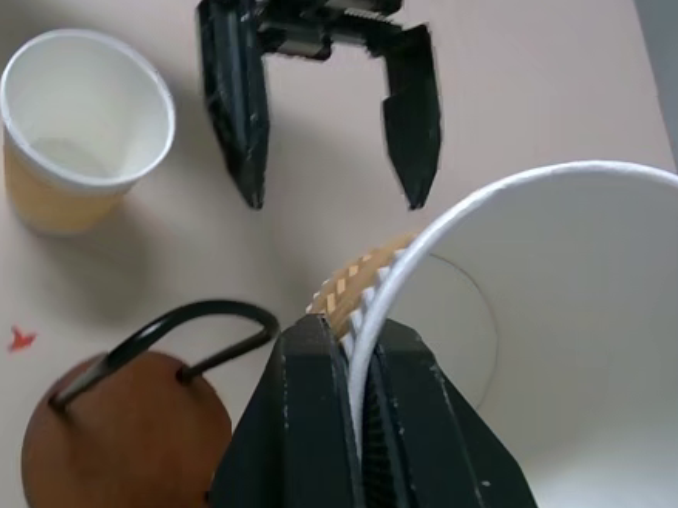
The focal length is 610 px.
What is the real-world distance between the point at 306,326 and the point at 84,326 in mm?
249

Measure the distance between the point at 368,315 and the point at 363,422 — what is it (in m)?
0.013

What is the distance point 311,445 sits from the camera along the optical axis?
0.063 m

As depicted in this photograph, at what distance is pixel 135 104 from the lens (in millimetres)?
279

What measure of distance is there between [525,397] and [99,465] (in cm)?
21.2

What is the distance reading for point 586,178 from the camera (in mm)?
81

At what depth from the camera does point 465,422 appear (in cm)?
6.9

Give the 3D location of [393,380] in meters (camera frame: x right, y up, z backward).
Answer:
(0.006, -0.015, -0.072)

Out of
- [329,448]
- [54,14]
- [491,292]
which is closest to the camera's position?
[329,448]

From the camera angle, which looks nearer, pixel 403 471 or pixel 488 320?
pixel 403 471

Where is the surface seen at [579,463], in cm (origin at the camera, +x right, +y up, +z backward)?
(4.8, -4.3, -12.7)

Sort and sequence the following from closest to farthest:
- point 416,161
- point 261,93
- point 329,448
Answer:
point 329,448 < point 261,93 < point 416,161

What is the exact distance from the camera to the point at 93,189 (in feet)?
0.809

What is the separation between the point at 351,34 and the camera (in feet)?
0.850

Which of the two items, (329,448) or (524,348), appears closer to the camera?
(329,448)

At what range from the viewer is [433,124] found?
0.257 meters

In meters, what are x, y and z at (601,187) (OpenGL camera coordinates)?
(0.034, 0.009, -0.083)

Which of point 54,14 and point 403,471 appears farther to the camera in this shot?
point 54,14

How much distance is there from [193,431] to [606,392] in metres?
0.227

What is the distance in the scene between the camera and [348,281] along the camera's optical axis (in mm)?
96

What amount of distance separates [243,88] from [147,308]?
0.156 m

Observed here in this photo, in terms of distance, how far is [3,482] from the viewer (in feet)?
0.836
